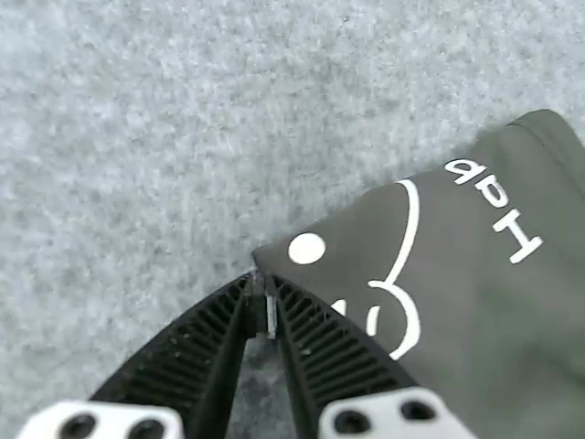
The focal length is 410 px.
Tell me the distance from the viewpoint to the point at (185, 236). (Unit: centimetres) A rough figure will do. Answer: around 14 cm
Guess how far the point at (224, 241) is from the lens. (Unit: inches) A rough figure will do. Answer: around 6 in
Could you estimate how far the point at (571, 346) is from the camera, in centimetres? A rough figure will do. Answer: around 16 cm
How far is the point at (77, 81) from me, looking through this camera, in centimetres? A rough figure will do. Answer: around 15 cm
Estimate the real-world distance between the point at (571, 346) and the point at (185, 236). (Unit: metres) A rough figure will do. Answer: around 0.15 m
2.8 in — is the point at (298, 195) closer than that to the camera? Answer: no
